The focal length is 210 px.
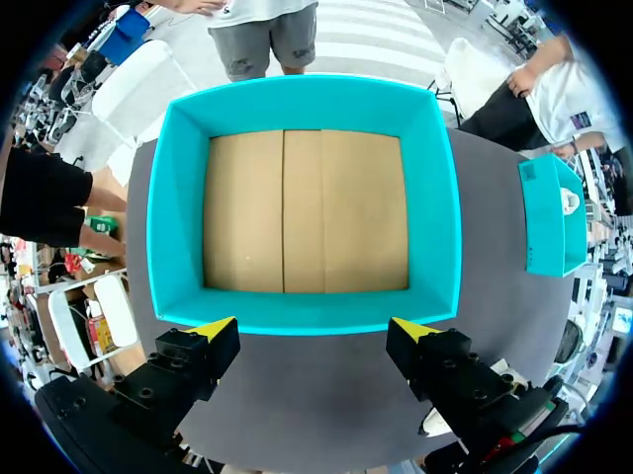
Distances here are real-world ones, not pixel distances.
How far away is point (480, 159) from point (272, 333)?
1.743 ft

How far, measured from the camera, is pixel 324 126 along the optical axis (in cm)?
32.0

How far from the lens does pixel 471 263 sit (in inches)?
13.44

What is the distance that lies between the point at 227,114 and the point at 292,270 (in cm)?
27.2

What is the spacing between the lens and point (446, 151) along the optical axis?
199 mm

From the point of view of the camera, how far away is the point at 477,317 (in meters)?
0.343

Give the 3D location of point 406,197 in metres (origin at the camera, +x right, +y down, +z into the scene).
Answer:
(0.159, -0.076, 0.330)

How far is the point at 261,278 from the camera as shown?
33.1 centimetres

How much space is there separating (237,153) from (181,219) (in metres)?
0.152

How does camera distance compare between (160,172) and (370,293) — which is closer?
(160,172)

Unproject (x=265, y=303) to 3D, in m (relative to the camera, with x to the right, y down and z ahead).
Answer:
(-0.068, 0.086, 0.277)

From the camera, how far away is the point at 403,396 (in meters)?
0.342

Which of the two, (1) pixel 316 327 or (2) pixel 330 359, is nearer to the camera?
(1) pixel 316 327

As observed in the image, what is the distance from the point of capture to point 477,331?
0.343 m

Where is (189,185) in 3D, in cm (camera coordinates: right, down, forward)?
(-19.9, -9.1, 28.2)

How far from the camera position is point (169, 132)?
208 millimetres

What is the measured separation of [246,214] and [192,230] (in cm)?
9.6

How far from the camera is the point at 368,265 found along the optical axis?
33.3 centimetres

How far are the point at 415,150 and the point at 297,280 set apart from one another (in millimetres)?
284

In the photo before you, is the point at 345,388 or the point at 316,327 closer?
the point at 316,327

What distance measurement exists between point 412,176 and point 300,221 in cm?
20.0
